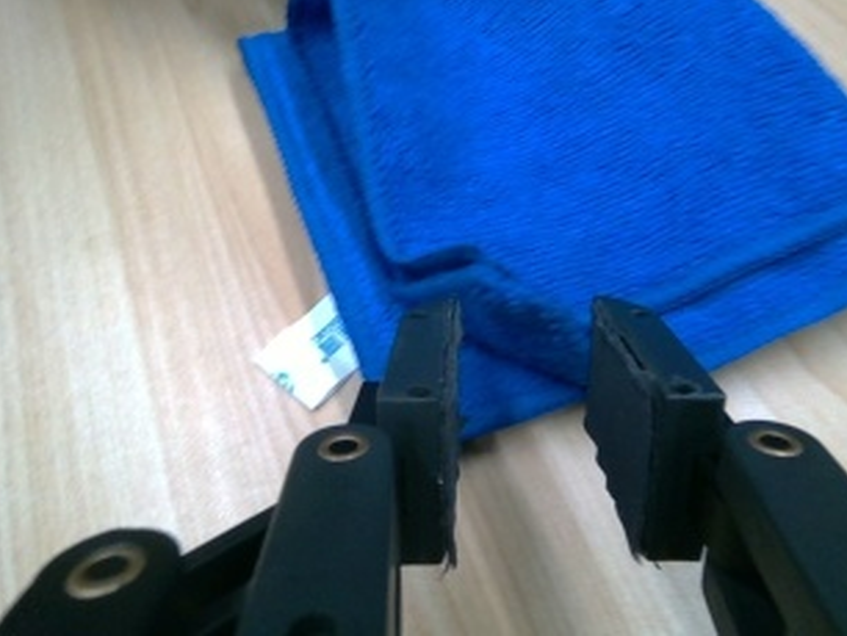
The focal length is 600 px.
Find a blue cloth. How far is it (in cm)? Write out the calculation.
Location: (568, 136)
Endpoints: (314, 239), (813, 58)
Size in pixels = sqrt((813 - 314)^2 + (239 - 58)^2) = 531 px
True size: about 14.2 cm
Distance = focal length * true size / size in pixels = 600 * 14.2 / 531 = 16.0 cm
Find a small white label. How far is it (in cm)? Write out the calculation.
Location: (305, 358)
Endpoints: (280, 386), (344, 329)
Size in pixels = sqrt((344 - 280)^2 + (386 - 329)^2) = 86 px
True size: about 2.0 cm
Distance = focal length * true size / size in pixels = 600 * 2.0 / 86 = 14.0 cm
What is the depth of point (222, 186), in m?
0.172
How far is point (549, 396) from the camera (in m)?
0.136
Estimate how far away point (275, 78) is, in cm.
17.9
